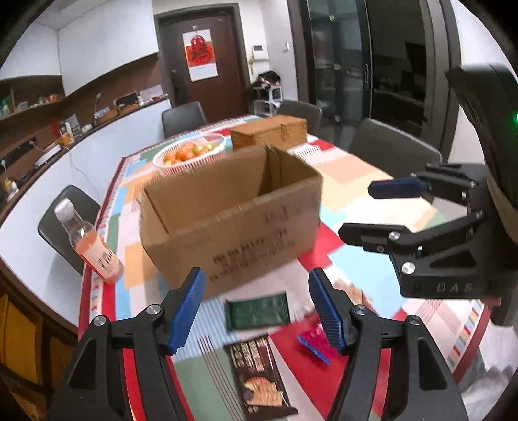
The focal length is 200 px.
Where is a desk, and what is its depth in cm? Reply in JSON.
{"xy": [345, 186], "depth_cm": 47.5}
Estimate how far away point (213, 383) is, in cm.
19.4
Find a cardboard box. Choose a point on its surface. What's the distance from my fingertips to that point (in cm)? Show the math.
Where the fingertips would meet: at (256, 272), depth ≈ 13.1 cm
Cardboard box: at (231, 223), depth ≈ 21.6 cm
Ahead = object depth − fingertip depth = 21.6 − 13.1 = 8.5 cm
Right of the fingertips ≈ -2.7 cm
Down from the fingertips ≈ -3.1 cm
Distance = √(ahead² + right² + down²) = √(8.5² + (-2.7)² + (-3.1)²) = 9.4 cm
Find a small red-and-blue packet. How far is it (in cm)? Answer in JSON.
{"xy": [316, 345], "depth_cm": 20.3}
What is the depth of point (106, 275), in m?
0.31
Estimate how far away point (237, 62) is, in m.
1.90
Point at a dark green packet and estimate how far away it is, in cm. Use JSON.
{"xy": [257, 311], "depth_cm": 26.5}
